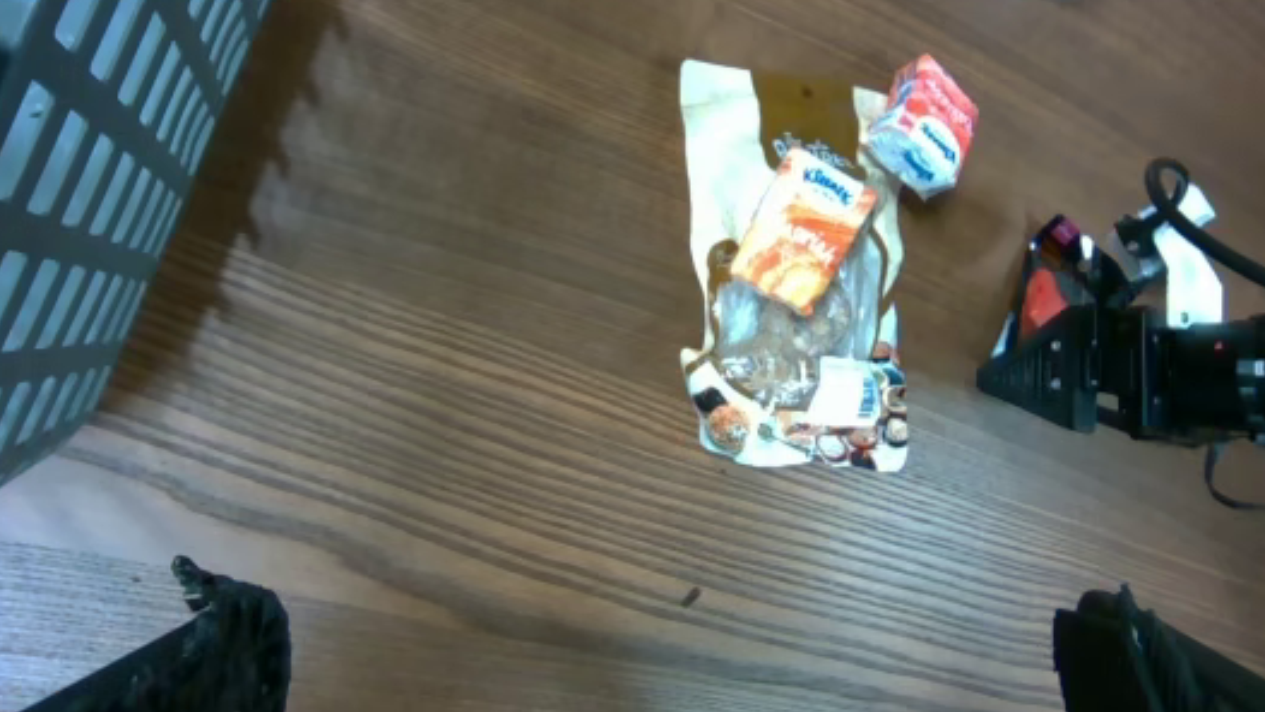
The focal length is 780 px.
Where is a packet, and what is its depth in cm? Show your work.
Position in the image: (797, 381)
Opposite edges: (794, 78), (794, 463)
Apparent size = 463 - 78 = 385 px
Real size ≈ 22.4 cm
Depth = focal length × real size / apparent size = 780 × 22.4 / 385 = 45.4 cm
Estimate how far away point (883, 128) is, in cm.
43.2
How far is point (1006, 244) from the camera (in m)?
0.514
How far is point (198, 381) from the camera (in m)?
0.362
